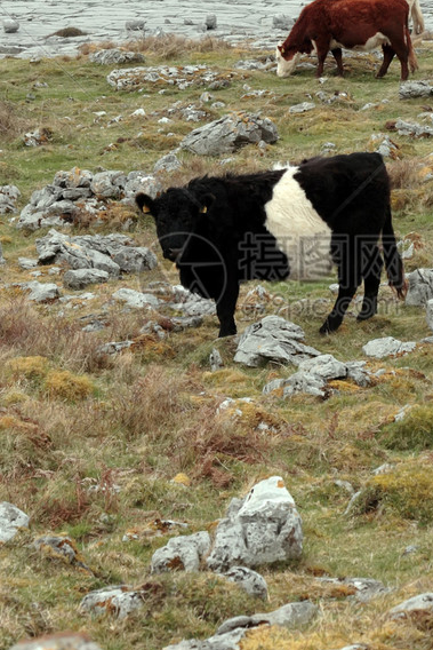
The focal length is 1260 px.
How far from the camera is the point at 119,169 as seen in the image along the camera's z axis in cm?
2099

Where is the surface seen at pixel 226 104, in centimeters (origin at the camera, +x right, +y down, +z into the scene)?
(20, -435, 2471)

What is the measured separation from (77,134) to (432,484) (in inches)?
596

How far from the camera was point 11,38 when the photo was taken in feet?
108

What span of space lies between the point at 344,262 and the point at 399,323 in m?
0.93

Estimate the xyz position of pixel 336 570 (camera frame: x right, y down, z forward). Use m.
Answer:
(0.82, 1.66, 8.60)

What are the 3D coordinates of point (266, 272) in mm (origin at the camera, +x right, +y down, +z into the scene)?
(583, -604, 14539)

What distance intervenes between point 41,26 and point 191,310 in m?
21.2

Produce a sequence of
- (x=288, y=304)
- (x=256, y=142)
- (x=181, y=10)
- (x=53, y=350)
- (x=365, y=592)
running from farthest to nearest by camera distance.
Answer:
(x=181, y=10) → (x=256, y=142) → (x=288, y=304) → (x=53, y=350) → (x=365, y=592)

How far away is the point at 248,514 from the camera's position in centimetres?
869

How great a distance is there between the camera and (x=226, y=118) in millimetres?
21754

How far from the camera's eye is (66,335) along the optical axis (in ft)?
43.4

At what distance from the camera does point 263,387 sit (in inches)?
489

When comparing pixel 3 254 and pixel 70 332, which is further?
pixel 3 254

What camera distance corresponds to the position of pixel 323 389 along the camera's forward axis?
12.0m

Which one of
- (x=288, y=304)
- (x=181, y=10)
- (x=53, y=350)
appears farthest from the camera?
(x=181, y=10)

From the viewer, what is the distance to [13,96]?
25771mm

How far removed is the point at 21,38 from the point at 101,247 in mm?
17367

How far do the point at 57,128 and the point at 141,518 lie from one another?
15.1 m

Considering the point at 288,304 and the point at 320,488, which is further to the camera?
the point at 288,304

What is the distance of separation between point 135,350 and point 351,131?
9853mm

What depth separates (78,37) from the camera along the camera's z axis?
107ft

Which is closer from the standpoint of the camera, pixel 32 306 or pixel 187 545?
pixel 187 545
